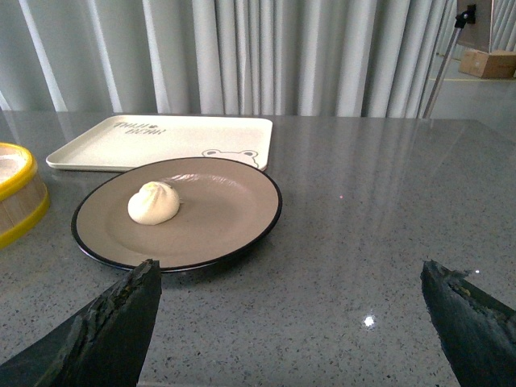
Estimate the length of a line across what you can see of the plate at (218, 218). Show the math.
Physical size: about 21.6 cm
Edge pixels: (74, 237), (281, 193)
Size in pixels = sqrt((281 - 74)^2 + (237 - 193)^2) = 212 px
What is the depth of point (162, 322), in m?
0.28
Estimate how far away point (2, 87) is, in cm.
78.3
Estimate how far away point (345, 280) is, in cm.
31.7
